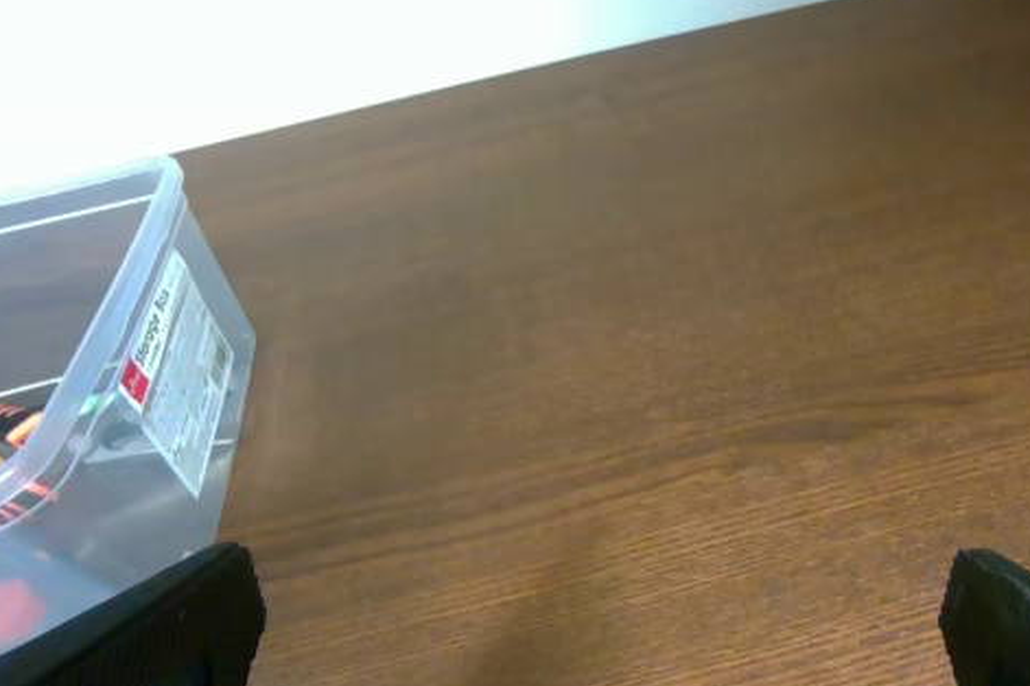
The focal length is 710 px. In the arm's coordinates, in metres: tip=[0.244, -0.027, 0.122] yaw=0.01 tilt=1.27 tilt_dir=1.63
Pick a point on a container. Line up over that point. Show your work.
Container: pixel (121, 313)
Where the gripper would land: below the image
Gap right in the image ≈ -0.160 m
Gap up in the image ≈ 0.120 m
Image right, in the arm's axes = (cos(yaw), sin(yaw)) = (cos(0.01), sin(0.01)) = (1.000, 0.010)
Image up, in the arm's axes = (-sin(yaw), cos(yaw)) = (-0.010, 1.000)
Move = gap right × image right + gap up × image up = -0.160 × (1.000, 0.010) + 0.120 × (-0.010, 1.000) = (-0.161, 0.118) m
New position = tip + move = (0.244, -0.027) + (-0.161, 0.118) = (0.083, 0.091) m
Length of the move = √((-0.161)² + 0.118²) = 0.200 m
Lined up already (within 0.02 m)? 0.200 ≥ 0.02, so no
